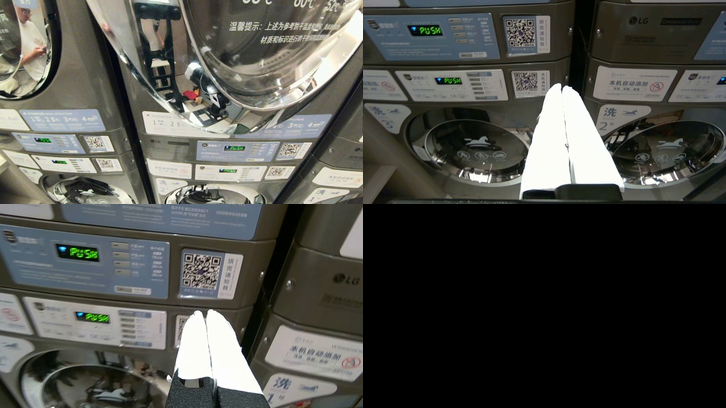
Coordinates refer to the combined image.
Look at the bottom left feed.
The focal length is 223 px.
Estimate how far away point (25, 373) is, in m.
0.619
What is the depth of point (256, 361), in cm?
53.3
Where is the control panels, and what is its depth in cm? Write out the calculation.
Location: (80, 268)
Edge pixels: (0, 253), (169, 271)
Size in the image = sqrt((169 - 0)^2 + (271 - 253)^2) = 170 px
True size: about 29.2 cm
Depth = focal length * true size / size in the image = 223 * 29.2 / 170 = 38.3 cm
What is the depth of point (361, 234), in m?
0.311
